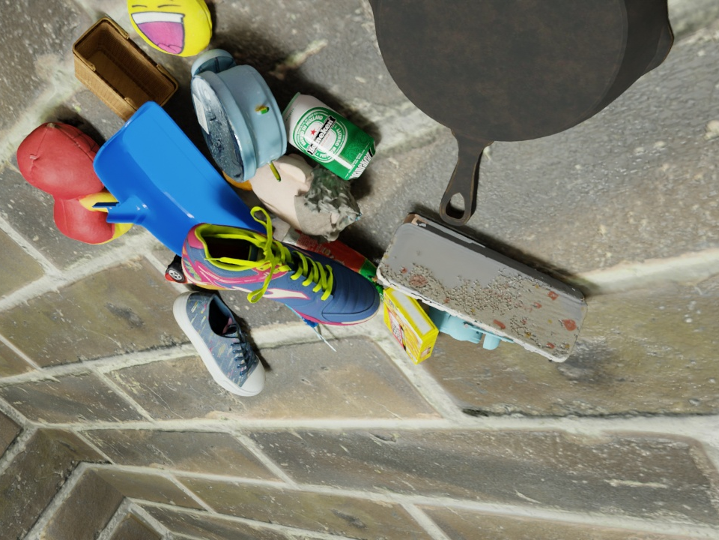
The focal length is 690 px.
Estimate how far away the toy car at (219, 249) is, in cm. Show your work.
Edges: (170, 262), (263, 279)
Physical size ≈ 13.4 cm
Apparent size = √((263 − 170)² + (279 − 262)²) = 95 px
Distance from the camera = focal length × physical size / apparent size = 690 × 13.4 / 95 = 97.3 cm
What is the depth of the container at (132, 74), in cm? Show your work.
Edges: (85, 31), (164, 105)
Physical size ≈ 12.5 cm
Apparent size = √((164 − 85)² + (105 − 31)²) = 108 px
Distance from the camera = focal length × physical size / apparent size = 690 × 12.5 / 108 = 79.9 cm
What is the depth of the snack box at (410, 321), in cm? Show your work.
Edges: (384, 289), (431, 354)
Physical size ≈ 9.9 cm
Apparent size = √((431 − 384)² + (354 − 289)²) = 80 px
Distance from the camera = focal length × physical size / apparent size = 690 × 9.9 / 80 = 85.4 cm
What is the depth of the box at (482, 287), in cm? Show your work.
Edges: (389, 244), (579, 329)
Physical size ≈ 23.2 cm
Apparent size = √((579 − 389)² + (329 − 244)²) = 208 px
Distance from the camera = focal length × physical size / apparent size = 690 × 23.2 / 208 = 77.0 cm
